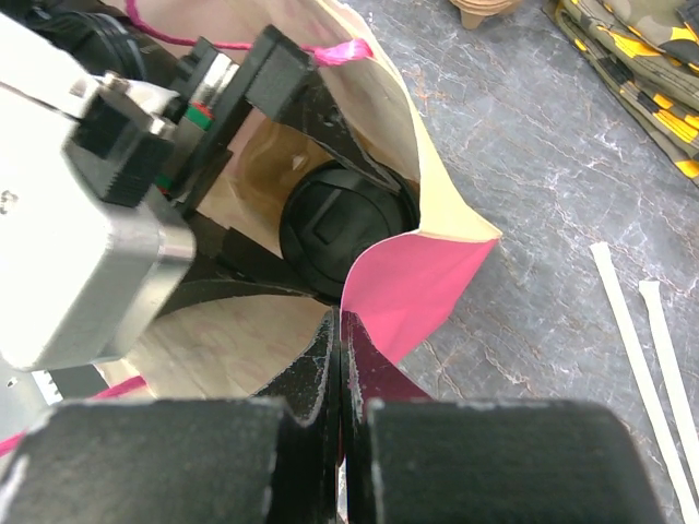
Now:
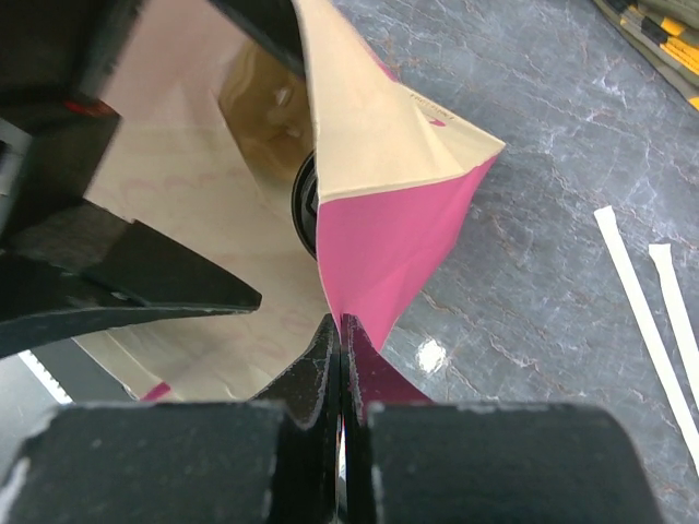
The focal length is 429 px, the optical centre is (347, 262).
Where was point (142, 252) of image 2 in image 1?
moved
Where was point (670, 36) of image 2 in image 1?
[661, 108]
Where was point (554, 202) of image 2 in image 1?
[555, 232]
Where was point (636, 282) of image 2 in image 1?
[627, 315]
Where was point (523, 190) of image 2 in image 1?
[527, 217]
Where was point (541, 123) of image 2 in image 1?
[547, 163]
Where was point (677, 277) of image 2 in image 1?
[665, 316]
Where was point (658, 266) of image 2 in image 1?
[647, 303]
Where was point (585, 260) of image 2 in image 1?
[581, 288]
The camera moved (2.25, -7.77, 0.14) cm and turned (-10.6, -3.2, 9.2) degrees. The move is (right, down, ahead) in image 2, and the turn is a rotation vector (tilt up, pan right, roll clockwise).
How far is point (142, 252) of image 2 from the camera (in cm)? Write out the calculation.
Match in image 1: it moved, so can't triangulate
Depth by eye: about 16.1 cm
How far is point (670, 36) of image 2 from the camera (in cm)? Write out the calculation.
Match in image 1: (661, 108)
Lens distortion: small
With the camera's turn undone = (661, 108) rotated by (10.6, 3.2, -9.2) degrees = (695, -59)
Disparity in y = -59 - 36 = -95 px
Pixels from centre = -59 - 262 = -321 px
Depth = (focal length * move down - pixels from centre * move ahead) / disparity = (429 * (-7.77) - (-321) * 0.14) / (-95) = (-3333.33 - (-44.94)) / (-95) = -3288.39 / (-95) = 34.6 cm
